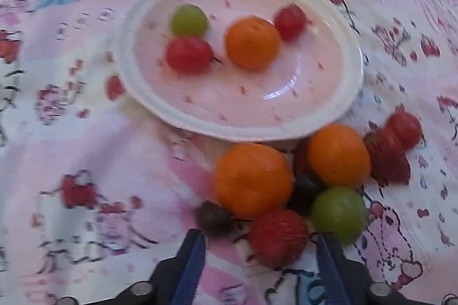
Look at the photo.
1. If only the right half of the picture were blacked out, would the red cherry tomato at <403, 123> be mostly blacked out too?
Yes.
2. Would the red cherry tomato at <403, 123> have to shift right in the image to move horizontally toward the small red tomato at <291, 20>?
No.
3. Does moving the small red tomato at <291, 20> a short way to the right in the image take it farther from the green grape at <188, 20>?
Yes.
